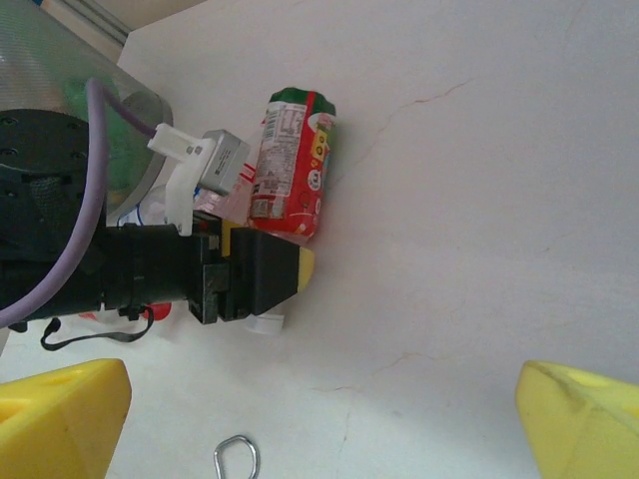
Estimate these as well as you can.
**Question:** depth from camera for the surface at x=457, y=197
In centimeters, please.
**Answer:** 29.2 centimeters

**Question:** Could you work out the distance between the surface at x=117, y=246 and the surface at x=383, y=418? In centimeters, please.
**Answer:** 21.2 centimeters

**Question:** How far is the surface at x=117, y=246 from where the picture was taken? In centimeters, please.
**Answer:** 24.1 centimeters

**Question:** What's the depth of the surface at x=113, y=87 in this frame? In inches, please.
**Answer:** 19.6 inches

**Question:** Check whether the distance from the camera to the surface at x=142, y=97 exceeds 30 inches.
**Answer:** No

